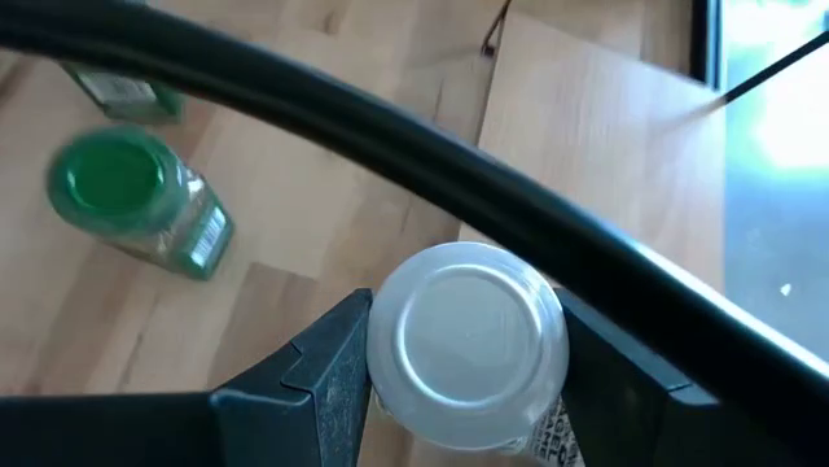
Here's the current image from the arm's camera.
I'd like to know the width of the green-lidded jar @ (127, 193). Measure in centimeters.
4.4cm
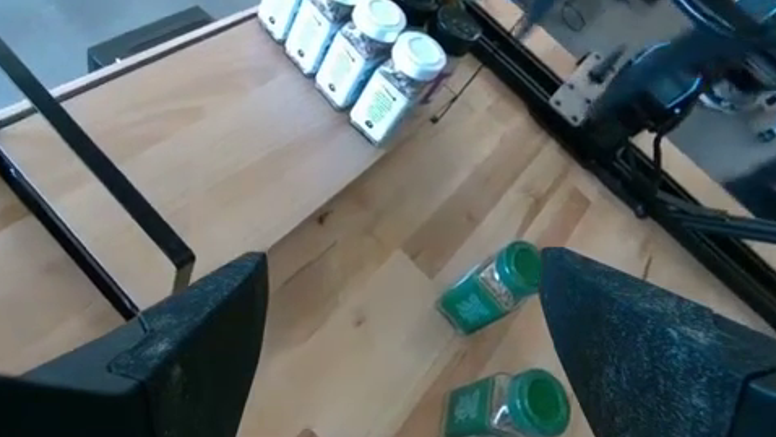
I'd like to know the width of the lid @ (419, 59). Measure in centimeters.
4.4cm
